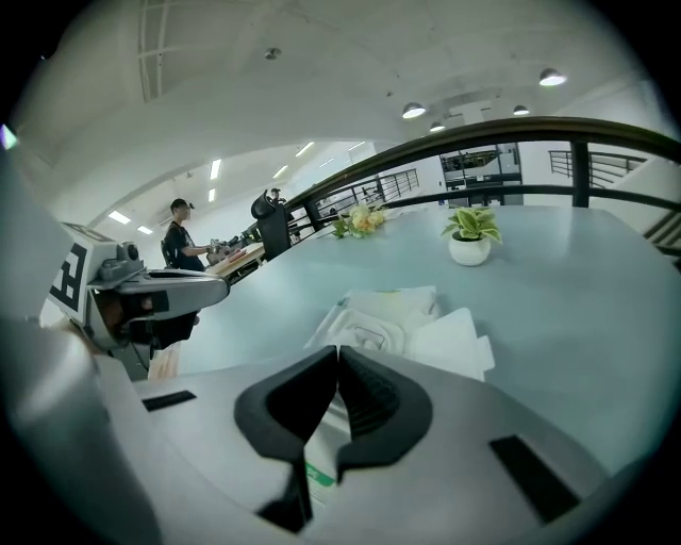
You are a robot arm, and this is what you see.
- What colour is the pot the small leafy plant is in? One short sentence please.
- The plant's pot is white.
- How much farther from the camera is pixel [388, 218] than pixel [452, 348]? Report lengths in m.
- 0.510 m.
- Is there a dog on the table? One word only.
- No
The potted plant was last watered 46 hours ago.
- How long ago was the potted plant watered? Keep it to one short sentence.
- It was last watered 46 hours ago.
- If I'm looking through this camera, how far away is the spot @ [460, 342]? Report lengths in m.
- 0.085 m.
- how far away is pixel [455, 283] from the spot @ [460, 342]
Report lengths in m.
- 0.131 m.
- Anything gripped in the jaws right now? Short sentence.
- No, the jaws look closed with nothing held between them.
- Give me the range from the camera to pixel [341, 260]. Report lengths in m.
- 0.397 m.
